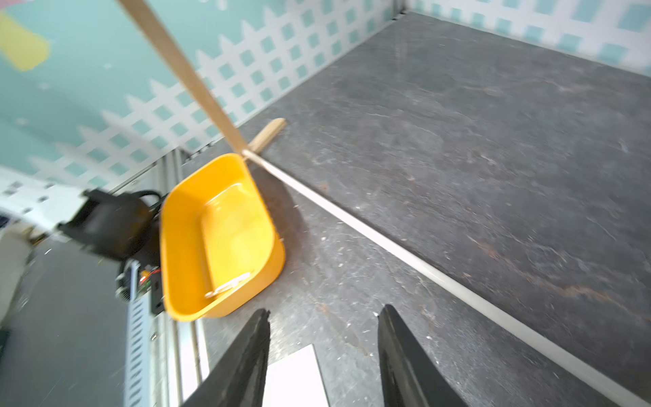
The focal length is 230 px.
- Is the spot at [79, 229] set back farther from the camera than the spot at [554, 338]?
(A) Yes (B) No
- A
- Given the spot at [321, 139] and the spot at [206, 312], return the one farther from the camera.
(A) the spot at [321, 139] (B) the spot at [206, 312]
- A
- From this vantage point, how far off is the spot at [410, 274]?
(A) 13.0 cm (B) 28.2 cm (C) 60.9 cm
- B
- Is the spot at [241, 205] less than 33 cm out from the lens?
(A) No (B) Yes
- A
